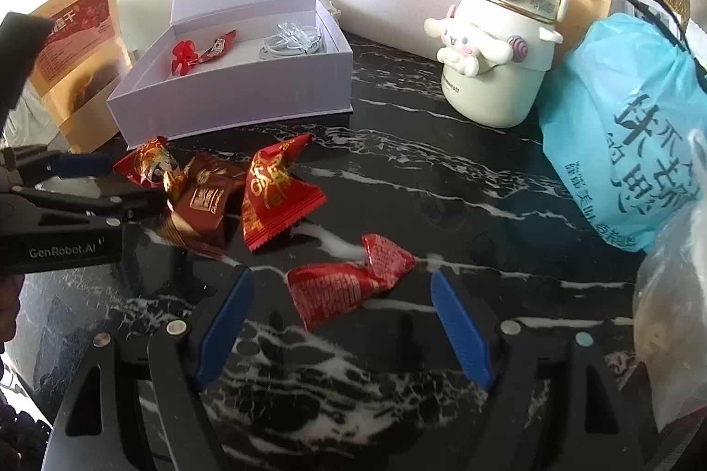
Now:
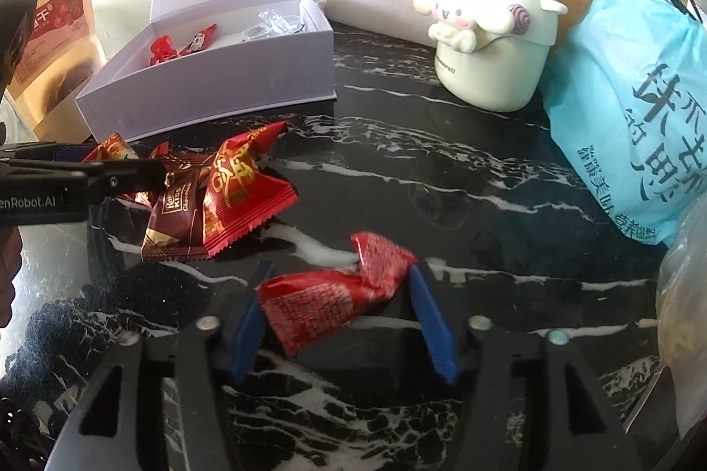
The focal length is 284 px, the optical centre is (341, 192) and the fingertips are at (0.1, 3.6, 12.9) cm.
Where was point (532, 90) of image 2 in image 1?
[528, 109]
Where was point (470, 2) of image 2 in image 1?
[475, 32]
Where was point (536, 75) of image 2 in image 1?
[531, 97]
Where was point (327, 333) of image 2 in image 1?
[338, 313]
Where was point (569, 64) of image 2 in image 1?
[563, 86]
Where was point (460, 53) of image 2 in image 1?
[464, 76]
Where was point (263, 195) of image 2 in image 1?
[296, 197]
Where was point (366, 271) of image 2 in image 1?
[372, 265]
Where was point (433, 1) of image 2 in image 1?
[442, 27]
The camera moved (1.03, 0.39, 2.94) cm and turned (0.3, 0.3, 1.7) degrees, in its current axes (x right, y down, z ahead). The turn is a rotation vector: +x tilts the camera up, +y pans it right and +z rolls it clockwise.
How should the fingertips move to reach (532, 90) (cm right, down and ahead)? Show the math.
Match in image 1: (528, 109)
Lens distortion: too large to triangulate
Depth ≈ 18.7 cm
Right of the camera ≈ 15.9 cm
Down from the camera ≈ -8.6 cm
Offset = (right, down, depth) - fingertips = (15.9, -8.6, 18.7) - (0.1, 3.6, 12.9) = (15.8, -12.2, 5.8) cm
Between the fingers? no
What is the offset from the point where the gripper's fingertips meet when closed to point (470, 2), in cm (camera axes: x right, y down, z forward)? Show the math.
Match in image 1: (475, 32)
Lens distortion: too large to triangulate
Depth ≈ 14.4 cm
Right of the camera ≈ 8.6 cm
Down from the camera ≈ -12.7 cm
Offset = (right, down, depth) - fingertips = (8.6, -12.7, 14.4) - (0.1, 3.6, 12.9) = (8.5, -16.3, 1.5) cm
Between the fingers? no
